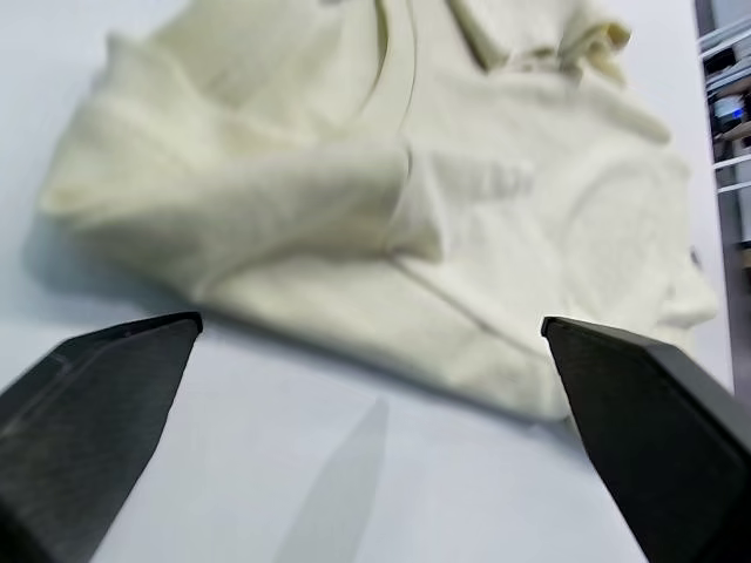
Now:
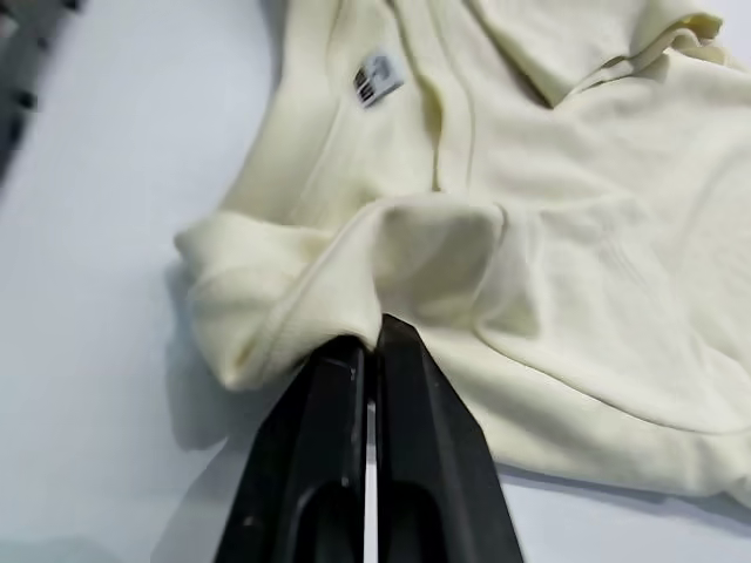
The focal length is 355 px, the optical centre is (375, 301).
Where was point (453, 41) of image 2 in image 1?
out of view
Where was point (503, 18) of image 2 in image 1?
out of view
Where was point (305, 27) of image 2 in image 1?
out of view
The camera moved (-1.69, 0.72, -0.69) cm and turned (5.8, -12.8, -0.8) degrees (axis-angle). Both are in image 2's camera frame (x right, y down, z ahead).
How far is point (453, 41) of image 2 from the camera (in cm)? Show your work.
Same point in image 1: out of view, so can't triangulate
Depth by eye ≈ 14.7 cm
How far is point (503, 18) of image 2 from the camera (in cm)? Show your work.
Same point in image 1: out of view, so can't triangulate
Depth by eye ≈ 15.8 cm
